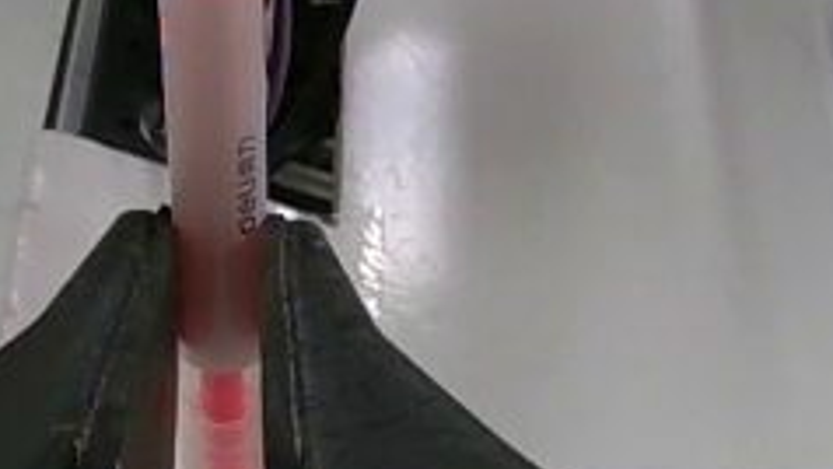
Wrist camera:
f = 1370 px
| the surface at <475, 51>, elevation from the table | 0 mm |
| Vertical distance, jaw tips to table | 307 mm |
